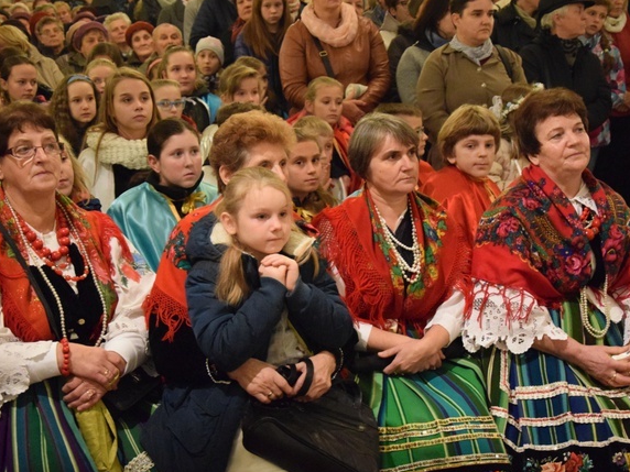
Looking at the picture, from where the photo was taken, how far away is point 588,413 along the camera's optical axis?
108 inches

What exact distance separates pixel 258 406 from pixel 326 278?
0.44 meters

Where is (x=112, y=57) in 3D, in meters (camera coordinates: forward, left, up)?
(6.18, 1.40, 1.23)

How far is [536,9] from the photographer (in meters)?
5.82

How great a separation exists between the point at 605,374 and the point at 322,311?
3.17ft

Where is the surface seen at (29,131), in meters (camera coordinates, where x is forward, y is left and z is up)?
(2.77, 0.89, 0.32)

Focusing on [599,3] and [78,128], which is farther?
[599,3]

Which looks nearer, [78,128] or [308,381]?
[308,381]

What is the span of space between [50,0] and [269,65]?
6.08m

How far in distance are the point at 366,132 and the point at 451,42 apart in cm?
195

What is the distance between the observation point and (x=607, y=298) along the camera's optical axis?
9.78 ft

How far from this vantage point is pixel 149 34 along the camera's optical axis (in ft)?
23.0

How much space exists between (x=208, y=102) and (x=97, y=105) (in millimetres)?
710

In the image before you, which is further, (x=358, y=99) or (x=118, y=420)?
(x=358, y=99)

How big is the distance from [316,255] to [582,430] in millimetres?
969

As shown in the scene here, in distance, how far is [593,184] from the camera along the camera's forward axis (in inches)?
118

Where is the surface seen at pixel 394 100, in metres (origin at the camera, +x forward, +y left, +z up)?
(5.45, -0.48, 0.82)

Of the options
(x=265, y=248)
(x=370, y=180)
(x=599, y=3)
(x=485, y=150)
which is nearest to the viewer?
(x=265, y=248)

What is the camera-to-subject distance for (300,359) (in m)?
2.62

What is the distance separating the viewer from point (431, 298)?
2981mm

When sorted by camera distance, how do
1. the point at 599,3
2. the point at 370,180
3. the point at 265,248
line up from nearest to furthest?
the point at 265,248
the point at 370,180
the point at 599,3

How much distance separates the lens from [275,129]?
2909 millimetres

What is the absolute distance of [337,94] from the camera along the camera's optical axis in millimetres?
4657
